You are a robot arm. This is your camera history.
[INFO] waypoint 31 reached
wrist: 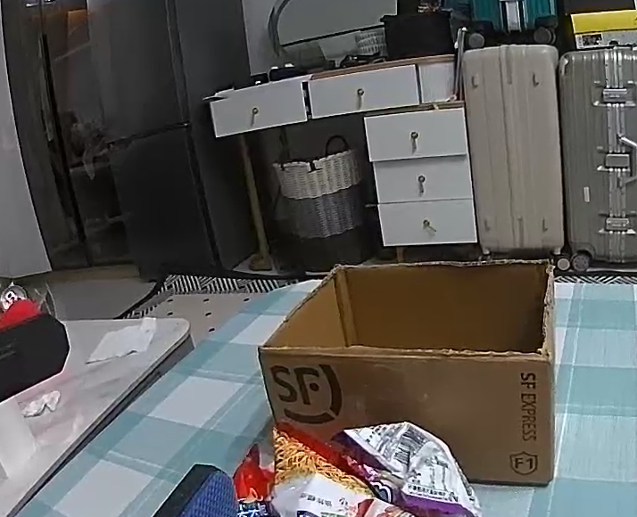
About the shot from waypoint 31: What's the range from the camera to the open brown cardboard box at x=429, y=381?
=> The camera sees the open brown cardboard box at x=429, y=381 at a depth of 36 centimetres.
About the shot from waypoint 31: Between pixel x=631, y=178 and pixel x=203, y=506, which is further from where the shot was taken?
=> Of pixel x=203, y=506 and pixel x=631, y=178, the more distant from the viewpoint is pixel x=631, y=178.
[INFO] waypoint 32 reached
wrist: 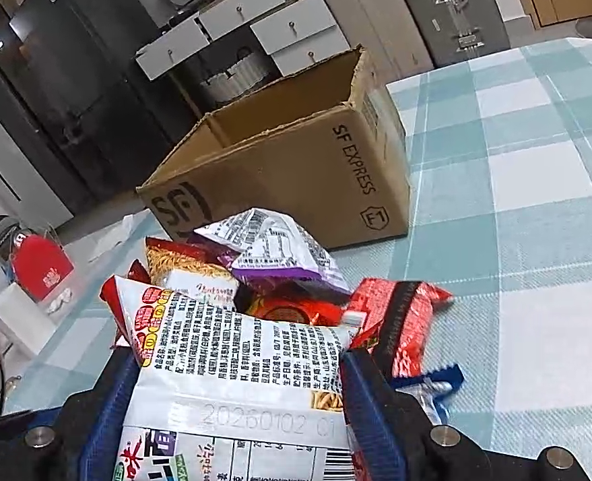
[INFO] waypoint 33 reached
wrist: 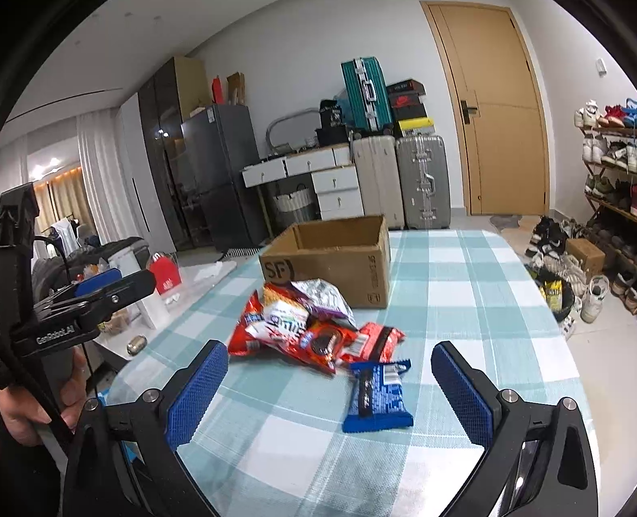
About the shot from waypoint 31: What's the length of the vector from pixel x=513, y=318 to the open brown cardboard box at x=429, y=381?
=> In the real scene, pixel x=513, y=318 and the open brown cardboard box at x=429, y=381 are separated by 17 centimetres, point to point.
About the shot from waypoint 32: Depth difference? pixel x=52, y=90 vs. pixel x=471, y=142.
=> The extra depth of pixel x=52, y=90 over pixel x=471, y=142 is 213 centimetres.
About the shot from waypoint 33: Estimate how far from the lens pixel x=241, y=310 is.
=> Pixel x=241, y=310 lies at roughly 51 centimetres from the camera.
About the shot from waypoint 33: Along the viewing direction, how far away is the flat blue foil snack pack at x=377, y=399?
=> Along the camera's viewing axis, the flat blue foil snack pack at x=377, y=399 is 22 centimetres out.
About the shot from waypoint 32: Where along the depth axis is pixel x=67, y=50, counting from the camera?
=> The distance between the lens and pixel x=67, y=50 is 223 centimetres.
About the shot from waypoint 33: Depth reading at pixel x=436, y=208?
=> The image puts pixel x=436, y=208 at a depth of 181 centimetres.
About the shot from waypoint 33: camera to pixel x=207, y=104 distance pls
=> The depth of pixel x=207, y=104 is 254 centimetres.
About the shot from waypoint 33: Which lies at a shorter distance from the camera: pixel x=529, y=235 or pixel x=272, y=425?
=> Between pixel x=529, y=235 and pixel x=272, y=425, the one that comes first in depth is pixel x=272, y=425.
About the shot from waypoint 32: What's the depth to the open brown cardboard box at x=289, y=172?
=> The image puts the open brown cardboard box at x=289, y=172 at a depth of 31 centimetres.
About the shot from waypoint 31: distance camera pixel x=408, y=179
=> The distance between the lens and pixel x=408, y=179 is 216 centimetres.
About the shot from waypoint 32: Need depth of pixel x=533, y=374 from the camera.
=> The camera sees pixel x=533, y=374 at a depth of 18 centimetres.
